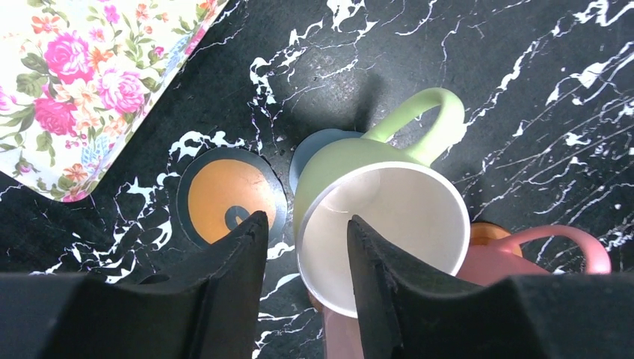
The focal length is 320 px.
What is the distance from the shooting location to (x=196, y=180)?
0.779 feet

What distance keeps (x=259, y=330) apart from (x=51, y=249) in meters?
0.178

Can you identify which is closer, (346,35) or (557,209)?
(346,35)

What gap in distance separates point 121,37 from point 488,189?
28.6 cm

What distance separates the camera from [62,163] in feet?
0.733

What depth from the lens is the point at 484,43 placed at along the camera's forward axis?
0.222m

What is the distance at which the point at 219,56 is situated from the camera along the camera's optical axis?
212 mm

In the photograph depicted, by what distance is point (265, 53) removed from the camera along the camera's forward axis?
21.4 cm

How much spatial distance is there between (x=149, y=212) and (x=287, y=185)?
106 mm

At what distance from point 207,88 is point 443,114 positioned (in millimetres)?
152

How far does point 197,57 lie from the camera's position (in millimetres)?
211

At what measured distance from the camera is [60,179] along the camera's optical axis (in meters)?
0.224

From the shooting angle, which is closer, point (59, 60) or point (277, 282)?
point (59, 60)

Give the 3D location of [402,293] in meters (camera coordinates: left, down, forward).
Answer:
(-0.019, 0.023, 0.065)

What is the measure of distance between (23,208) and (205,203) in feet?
0.433

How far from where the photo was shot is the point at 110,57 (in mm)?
204

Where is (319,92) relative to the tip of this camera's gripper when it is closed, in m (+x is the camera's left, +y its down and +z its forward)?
(-0.008, -0.080, 0.075)

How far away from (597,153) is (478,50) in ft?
0.449

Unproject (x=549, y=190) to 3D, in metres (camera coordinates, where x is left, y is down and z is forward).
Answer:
(-0.197, 0.006, 0.264)

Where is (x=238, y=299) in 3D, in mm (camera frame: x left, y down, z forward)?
(22, 35, 97)

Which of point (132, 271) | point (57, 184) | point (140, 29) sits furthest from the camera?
point (132, 271)

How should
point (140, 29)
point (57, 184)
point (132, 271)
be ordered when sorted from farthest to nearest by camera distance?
point (132, 271)
point (57, 184)
point (140, 29)

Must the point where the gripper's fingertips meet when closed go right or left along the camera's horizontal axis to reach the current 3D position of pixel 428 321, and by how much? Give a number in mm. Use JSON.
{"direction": "right", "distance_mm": 21}

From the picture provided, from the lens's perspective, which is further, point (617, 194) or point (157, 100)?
point (617, 194)

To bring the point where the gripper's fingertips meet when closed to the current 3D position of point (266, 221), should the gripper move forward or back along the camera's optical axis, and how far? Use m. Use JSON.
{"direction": "forward", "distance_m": 0.019}

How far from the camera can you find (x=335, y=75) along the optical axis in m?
0.222

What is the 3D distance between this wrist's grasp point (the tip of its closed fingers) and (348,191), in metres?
0.089
